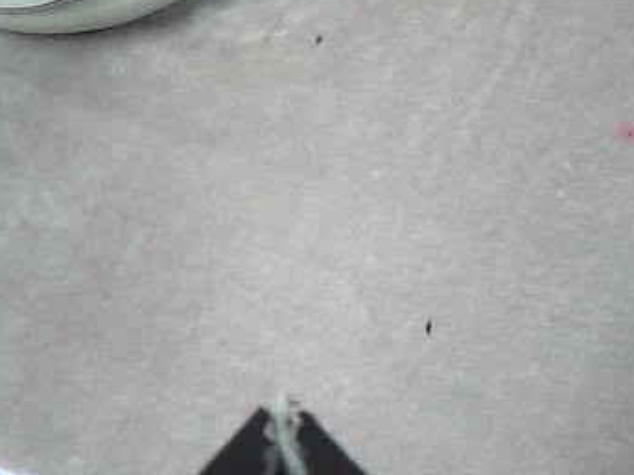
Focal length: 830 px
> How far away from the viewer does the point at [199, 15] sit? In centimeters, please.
44.2 cm
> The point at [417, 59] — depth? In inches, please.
16.4 in
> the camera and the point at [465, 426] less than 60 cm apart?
Yep
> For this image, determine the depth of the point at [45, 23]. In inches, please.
16.0 in
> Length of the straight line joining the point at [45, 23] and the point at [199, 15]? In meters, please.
0.080 m
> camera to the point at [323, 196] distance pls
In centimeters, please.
39.2 cm
